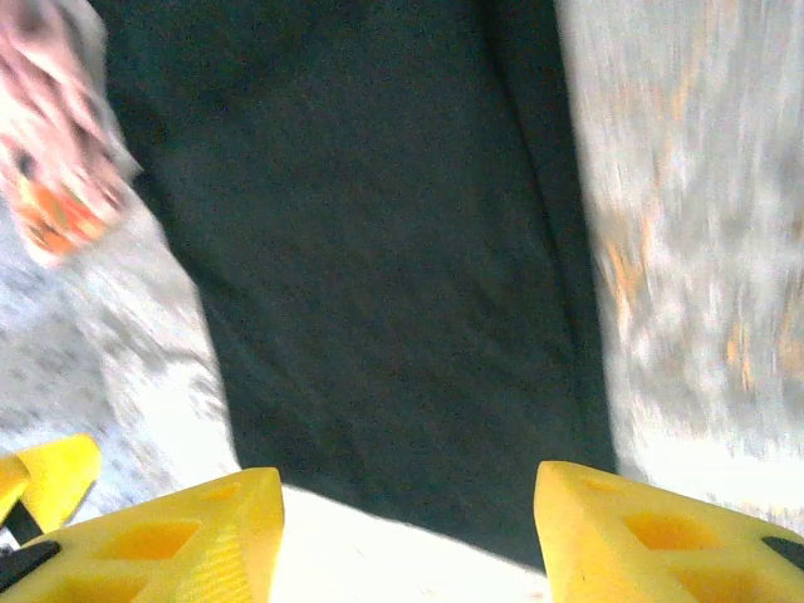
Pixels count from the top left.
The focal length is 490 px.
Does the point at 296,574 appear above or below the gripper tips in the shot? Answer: below
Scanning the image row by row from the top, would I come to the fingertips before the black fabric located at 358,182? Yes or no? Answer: no
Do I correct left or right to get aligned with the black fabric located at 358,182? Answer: left
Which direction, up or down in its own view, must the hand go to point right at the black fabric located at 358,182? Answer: up
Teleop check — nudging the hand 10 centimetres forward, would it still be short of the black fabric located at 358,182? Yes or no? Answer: yes
